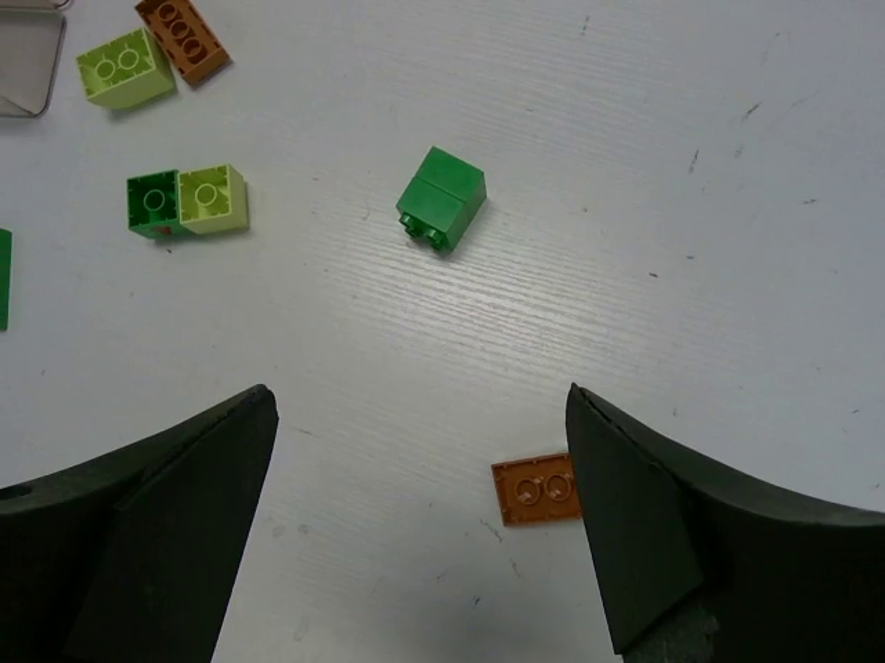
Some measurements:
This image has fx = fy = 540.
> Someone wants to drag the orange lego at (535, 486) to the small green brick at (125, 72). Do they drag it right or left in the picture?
left
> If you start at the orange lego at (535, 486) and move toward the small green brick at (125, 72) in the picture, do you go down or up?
up
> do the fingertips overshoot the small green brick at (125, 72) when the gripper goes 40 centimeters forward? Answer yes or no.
Yes.
